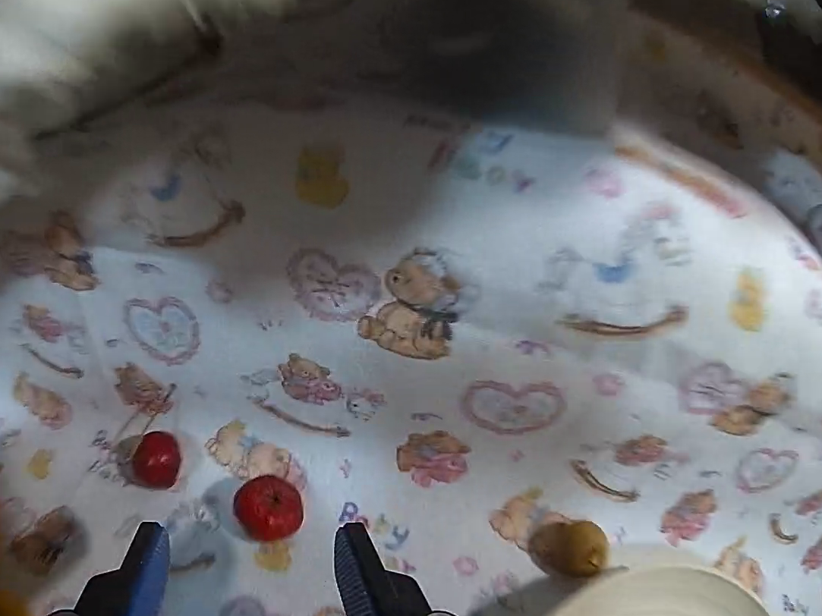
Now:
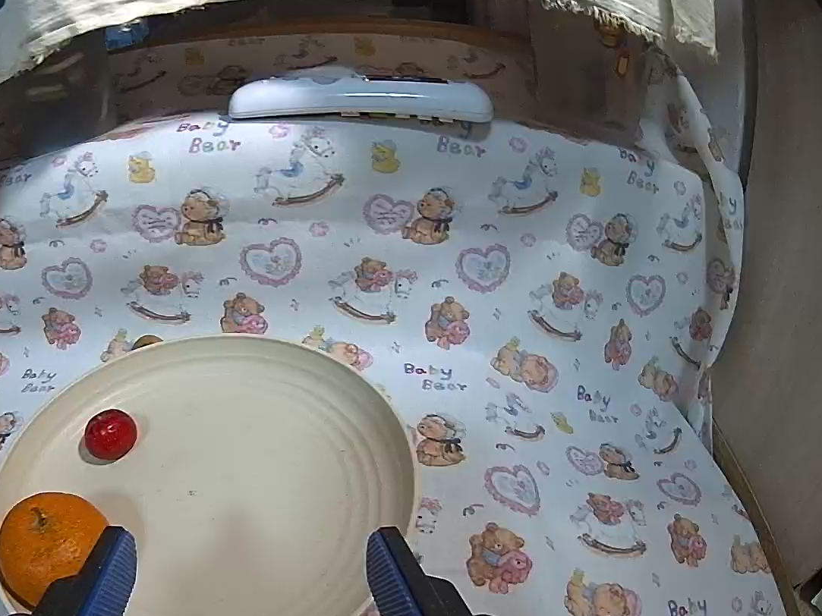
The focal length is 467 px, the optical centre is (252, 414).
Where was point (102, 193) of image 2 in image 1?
[678, 308]
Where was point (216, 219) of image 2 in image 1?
[766, 412]
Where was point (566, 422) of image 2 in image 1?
out of view
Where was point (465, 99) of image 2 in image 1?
out of view
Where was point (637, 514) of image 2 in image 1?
out of view
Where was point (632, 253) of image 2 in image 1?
out of view
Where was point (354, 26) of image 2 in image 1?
out of view
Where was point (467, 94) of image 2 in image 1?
out of view
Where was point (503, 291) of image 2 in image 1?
out of view
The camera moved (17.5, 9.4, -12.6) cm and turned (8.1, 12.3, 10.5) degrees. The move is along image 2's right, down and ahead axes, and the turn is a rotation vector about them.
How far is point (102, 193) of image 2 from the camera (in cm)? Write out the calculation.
In image 1: (678, 308)
Lens distortion: too large to triangulate
Depth by eye ≈ 23.7 cm
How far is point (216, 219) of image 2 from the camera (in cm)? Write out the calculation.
In image 1: (766, 412)
Lens distortion: too large to triangulate
Depth by eye ≈ 24.8 cm
